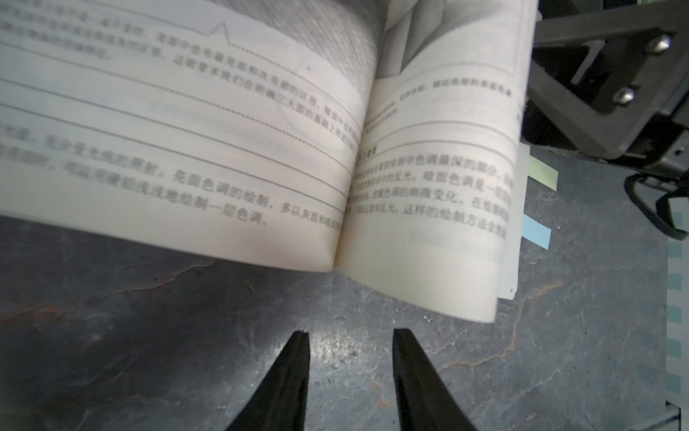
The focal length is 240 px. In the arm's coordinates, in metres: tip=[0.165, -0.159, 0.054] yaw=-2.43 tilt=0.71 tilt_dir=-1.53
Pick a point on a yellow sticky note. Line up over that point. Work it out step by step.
Yellow sticky note: pixel (542, 172)
Going straight down, the gripper lands at: (309, 310)
Gap right in the image ≈ 0.247 m
Gap up in the image ≈ 0.095 m
Image right, in the arm's axes = (cos(yaw), sin(yaw)) = (cos(-2.43), sin(-2.43)) = (-0.757, -0.653)
Image up, in the arm's axes = (-sin(yaw), cos(yaw)) = (0.653, -0.757)
Move = gap right × image right + gap up × image up = 0.247 × (-0.757, -0.653) + 0.095 × (0.653, -0.757) = (-0.125, -0.233) m
Target = tip + move = (0.165, -0.159) + (-0.125, -0.233) = (0.040, -0.392) m
Distance to move = √((-0.125)² + (-0.233)²) = 0.264 m
Already lined up (within 0.02 m)? 0.264 ≥ 0.02, so no
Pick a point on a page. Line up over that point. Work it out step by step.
Page: pixel (183, 114)
Going straight down, the gripper lands at: (309, 310)
Gap right in the image ≈ -0.058 m
Gap up in the image ≈ 0.079 m
Image right, in the arm's axes = (cos(yaw), sin(yaw)) = (cos(-2.43), sin(-2.43)) = (-0.757, -0.653)
Image up, in the arm's axes = (-sin(yaw), cos(yaw)) = (0.653, -0.757)
Move = gap right × image right + gap up × image up = -0.058 × (-0.757, -0.653) + 0.079 × (0.653, -0.757) = (0.095, -0.022) m
Target = tip + move = (0.165, -0.159) + (0.095, -0.022) = (0.260, -0.181) m
Distance to move = √(0.095² + (-0.022)²) = 0.098 m
Already lined up (within 0.02 m)? 0.098 ≥ 0.02, so no
